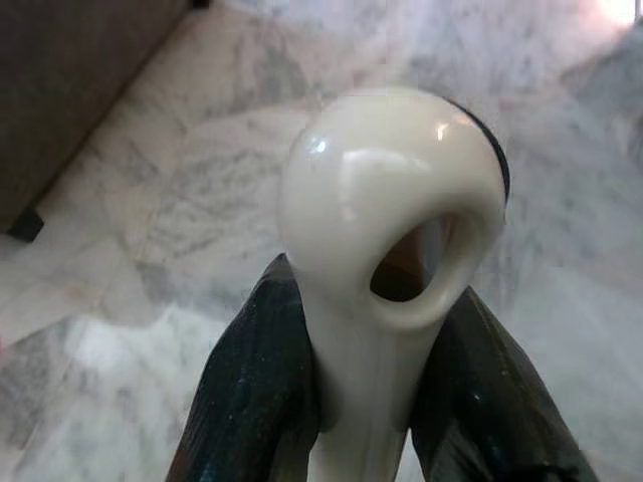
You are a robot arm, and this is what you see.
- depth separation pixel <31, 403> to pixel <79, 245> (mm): 141
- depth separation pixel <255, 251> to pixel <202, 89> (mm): 155
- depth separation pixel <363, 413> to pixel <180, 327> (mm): 669
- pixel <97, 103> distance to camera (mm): 796
